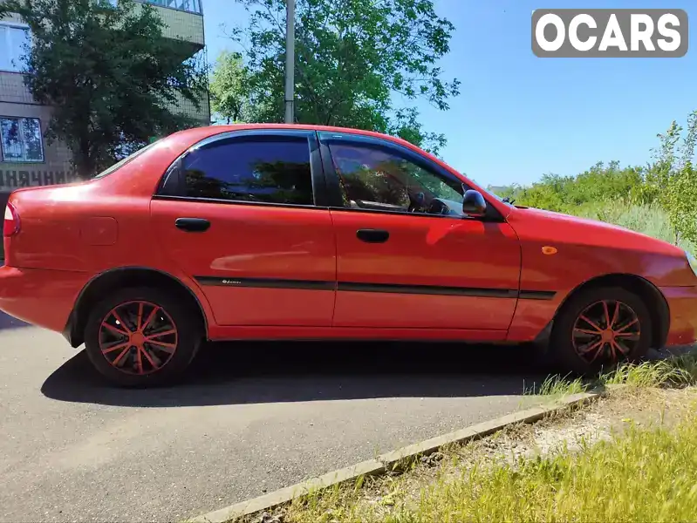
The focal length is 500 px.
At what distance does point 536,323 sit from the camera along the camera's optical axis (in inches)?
141

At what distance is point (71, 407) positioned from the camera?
314 cm

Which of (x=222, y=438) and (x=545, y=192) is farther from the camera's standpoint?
(x=545, y=192)

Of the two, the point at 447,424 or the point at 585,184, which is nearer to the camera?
the point at 447,424

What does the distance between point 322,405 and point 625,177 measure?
609 inches

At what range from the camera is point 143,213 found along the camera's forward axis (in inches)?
128

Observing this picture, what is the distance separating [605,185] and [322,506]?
1628 centimetres

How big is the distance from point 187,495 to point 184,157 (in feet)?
7.01

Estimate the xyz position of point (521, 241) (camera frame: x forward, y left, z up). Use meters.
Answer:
(3.47, -1.20, 0.14)

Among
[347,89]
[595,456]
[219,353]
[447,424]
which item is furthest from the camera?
[347,89]

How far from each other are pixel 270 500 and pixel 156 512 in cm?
49

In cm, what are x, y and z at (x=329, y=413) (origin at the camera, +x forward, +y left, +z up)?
(311, 12, -95)

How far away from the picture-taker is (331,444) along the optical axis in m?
2.72

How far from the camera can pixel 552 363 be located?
3.82m

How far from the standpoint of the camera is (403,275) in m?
3.41

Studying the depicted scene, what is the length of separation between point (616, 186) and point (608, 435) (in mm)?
14495

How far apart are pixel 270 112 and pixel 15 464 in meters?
14.8

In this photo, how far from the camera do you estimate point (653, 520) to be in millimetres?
1920

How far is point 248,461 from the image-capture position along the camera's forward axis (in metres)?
2.53

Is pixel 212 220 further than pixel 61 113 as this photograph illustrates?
No

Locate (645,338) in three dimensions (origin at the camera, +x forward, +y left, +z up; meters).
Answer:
(3.69, -2.19, -0.57)

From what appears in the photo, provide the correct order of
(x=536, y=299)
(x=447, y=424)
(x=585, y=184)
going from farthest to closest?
(x=585, y=184) → (x=536, y=299) → (x=447, y=424)

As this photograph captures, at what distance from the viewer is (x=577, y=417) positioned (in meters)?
2.99
